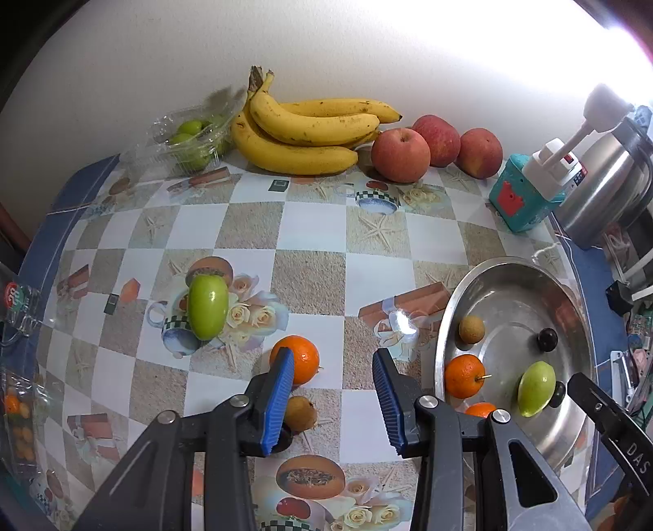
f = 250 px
Q: i need the depth for point [405, 86]
Measure in millimetres. Tell me briefly.
A: It's about 277 mm away.
Q: From where this photo was taken, how far away is point [348, 107]? Measure in millimetres. Tell me briefly.
A: The depth is 261 mm.
Q: What's the range from the camera to point [209, 309]? Measure in millimetres. Tell me briefly.
A: It's 180 mm away.
Q: Could you check which is nearer to the camera, point [469, 477] or point [407, 469]? Tell me briefly.
A: The closer one is point [469, 477].
Q: What's the straight distance from point [141, 264] over to point [209, 309]? Measure in millimetres. Tell me briefly.
A: They're about 135 mm apart.
Q: Is it point [141, 264] or point [124, 342] that's farther from the camera? Tell me briefly.
A: Looks like point [141, 264].
Q: Taking depth into account, what's the distance between point [469, 477] and point [407, 469]? Measure in millimetres. Tell me briefly.
A: ~53 mm
